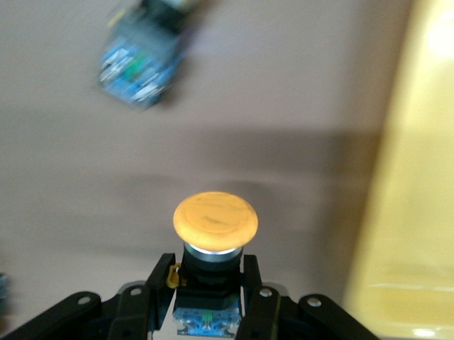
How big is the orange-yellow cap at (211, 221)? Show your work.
Real size ≈ 3.7 cm
Opposite edges: (173, 221), (257, 221)
Size in pixels = 257 − 173 = 84 px
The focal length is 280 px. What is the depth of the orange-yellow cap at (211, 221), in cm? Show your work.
Distance from the camera = focal length × real size / size in pixels = 280 × 3.7 / 84 = 12.3 cm
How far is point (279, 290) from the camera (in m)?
0.226
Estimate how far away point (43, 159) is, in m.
0.200
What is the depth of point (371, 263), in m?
0.220
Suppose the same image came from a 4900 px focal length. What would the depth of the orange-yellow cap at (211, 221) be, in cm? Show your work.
Distance from the camera = focal length × real size / size in pixels = 4900 × 3.7 / 84 = 215.8 cm
